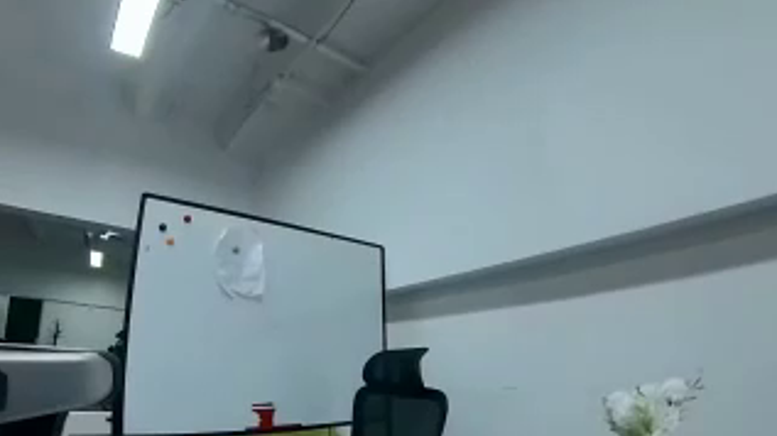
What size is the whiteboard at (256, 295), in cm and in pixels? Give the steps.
Physical span ≈ 87.8 cm
Endpoints: (250, 428), (261, 218)
Apparent span = √((261 − 250)² + (428 − 218)²) = 210 px
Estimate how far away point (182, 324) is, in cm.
130.5
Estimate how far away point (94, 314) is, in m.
4.955
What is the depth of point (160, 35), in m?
2.197
